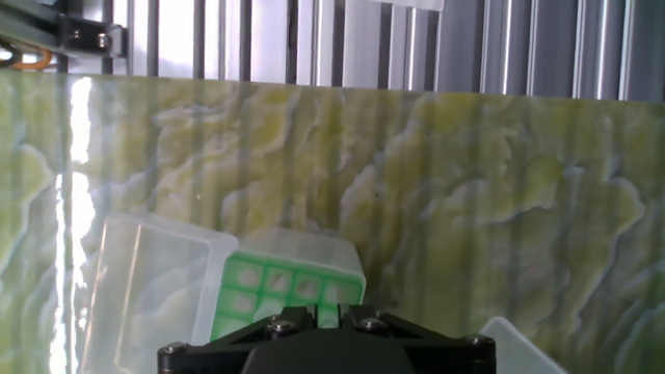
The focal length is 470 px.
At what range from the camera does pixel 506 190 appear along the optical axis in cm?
40.5

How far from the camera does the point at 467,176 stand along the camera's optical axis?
40.5 centimetres

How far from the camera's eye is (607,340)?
411 mm

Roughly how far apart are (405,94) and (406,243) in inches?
5.10

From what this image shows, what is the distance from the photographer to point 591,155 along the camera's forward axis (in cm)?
40.2

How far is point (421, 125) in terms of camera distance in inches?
15.88

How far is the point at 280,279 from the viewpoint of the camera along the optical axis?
278 mm

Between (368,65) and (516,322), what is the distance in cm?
25.8

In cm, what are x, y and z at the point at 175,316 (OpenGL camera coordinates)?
(-14.2, -11.8, -41.7)

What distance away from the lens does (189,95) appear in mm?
405

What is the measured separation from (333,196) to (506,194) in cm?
14.9

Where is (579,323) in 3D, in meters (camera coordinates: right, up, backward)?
(0.212, -0.122, -0.410)

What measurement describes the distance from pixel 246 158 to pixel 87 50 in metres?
0.156

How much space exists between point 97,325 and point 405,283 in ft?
0.908

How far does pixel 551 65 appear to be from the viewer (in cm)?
40.1

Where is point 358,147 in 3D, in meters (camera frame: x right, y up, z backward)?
(0.020, 0.031, -0.406)

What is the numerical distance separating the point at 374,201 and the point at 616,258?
8.41 inches

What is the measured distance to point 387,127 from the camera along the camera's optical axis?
404mm
